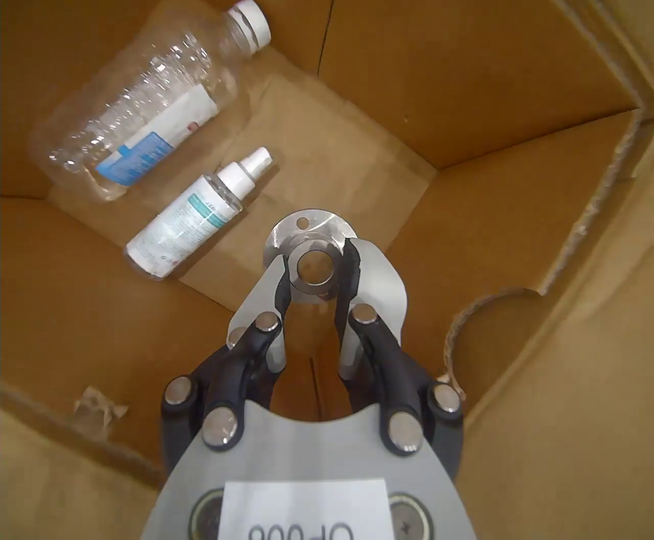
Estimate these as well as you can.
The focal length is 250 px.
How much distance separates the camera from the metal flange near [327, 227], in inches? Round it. 5 inches.
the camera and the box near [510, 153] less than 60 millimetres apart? No.
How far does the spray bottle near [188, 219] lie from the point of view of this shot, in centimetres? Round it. 19 centimetres.
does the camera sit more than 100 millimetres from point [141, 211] Yes.
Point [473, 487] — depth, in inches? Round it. 3 inches.
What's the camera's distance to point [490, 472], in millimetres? 87 millimetres.
